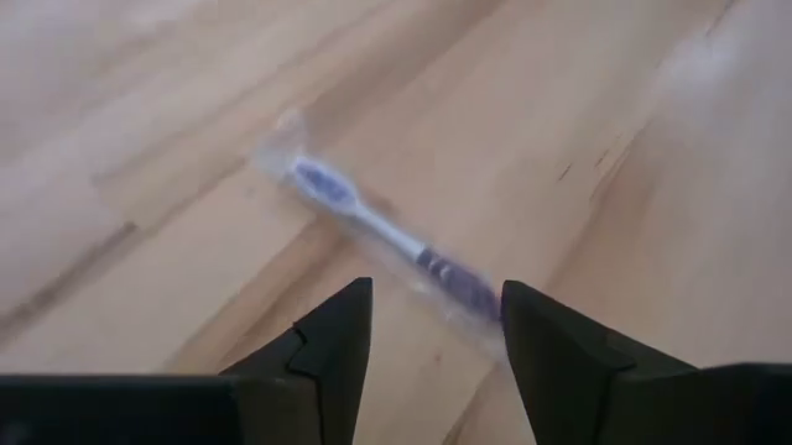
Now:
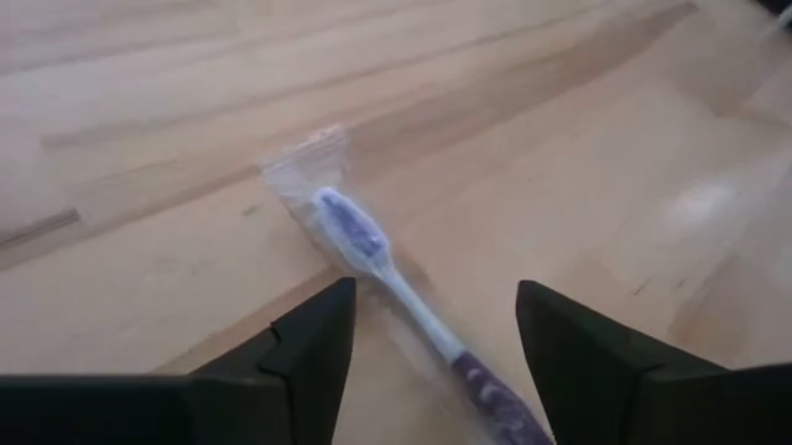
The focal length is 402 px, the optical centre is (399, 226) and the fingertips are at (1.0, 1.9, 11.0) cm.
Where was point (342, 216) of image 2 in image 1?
[313, 179]
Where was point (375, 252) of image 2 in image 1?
[343, 198]
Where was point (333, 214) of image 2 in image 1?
[307, 178]
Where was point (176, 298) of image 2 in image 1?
[216, 265]
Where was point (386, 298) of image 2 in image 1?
[361, 227]
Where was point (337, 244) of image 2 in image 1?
[316, 198]
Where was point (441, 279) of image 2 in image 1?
[402, 202]
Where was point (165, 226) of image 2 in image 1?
[194, 217]
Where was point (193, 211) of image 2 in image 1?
[210, 202]
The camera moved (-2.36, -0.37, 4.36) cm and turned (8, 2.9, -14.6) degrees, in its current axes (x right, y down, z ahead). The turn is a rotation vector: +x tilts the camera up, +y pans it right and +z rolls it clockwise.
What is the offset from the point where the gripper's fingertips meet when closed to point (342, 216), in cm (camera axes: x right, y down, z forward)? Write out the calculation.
Same point in image 1: (313, 179)
Lens distortion: small
Without the rotation = (313, 179) rotated by (-8, -2.9, 14.6) degrees = (300, 212)
Parallax in x = 300 - 342 = -42 px
Pixels from centre = 300 - 399 = -99 px
Depth = (focal length * move right - pixels from centre * move ahead) / parallax = (402 * (-2.36) - (-99) * 4.36) / (-42) = (-948.72 - (-431.64)) / (-42) = -517.08 / (-42) = 12.3 cm
Right of the camera = (x - centre x) * depth / focal length = (342 - 399) * 12.3 / 402 = -1.7 cm
Down from the camera = (y - centre y) * depth / focal length = (216 - 226) * 12.3 / 402 = -0.3 cm
From the fingertips = (right, down, depth) - fingertips = (-1.7, -0.3, 12.3) - (1.0, 1.9, 11.0) = (-2.7, -2.2, 1.3) cm
Would closing now pinch that exact spot? no
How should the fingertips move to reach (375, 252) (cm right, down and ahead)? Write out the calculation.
Same point in image 1: (343, 198)
Lens distortion: small
Without the rotation = (343, 198) rotated by (-8, -2.9, 14.6) degrees = (324, 238)
Parallax in x = 324 - 375 = -51 px
Pixels from centre = 324 - 399 = -75 px
Depth = (focal length * move right - pixels from centre * move ahead) / parallax = (402 * (-2.36) - (-75) * 4.36) / (-51) = (-948.72 - (-327)) / (-51) = -621.72 / (-51) = 12.2 cm
Right of the camera = (x - centre x) * depth / focal length = (375 - 399) * 12.2 / 402 = -0.7 cm
Down from the camera = (y - centre y) * depth / focal length = (252 - 226) * 12.2 / 402 = 0.8 cm
From the fingertips = (right, down, depth) - fingertips = (-0.7, 0.8, 12.2) - (1.0, 1.9, 11.0) = (-1.7, -1.1, 1.2) cm
Would closing now pinch that exact spot? no
